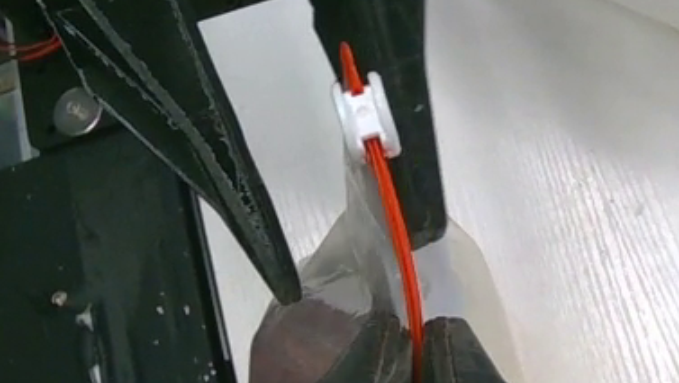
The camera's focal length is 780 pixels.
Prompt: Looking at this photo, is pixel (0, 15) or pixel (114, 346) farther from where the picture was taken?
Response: Pixel (0, 15).

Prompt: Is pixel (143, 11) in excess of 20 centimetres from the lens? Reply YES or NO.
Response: NO.

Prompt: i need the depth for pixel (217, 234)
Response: About 42.7 centimetres.

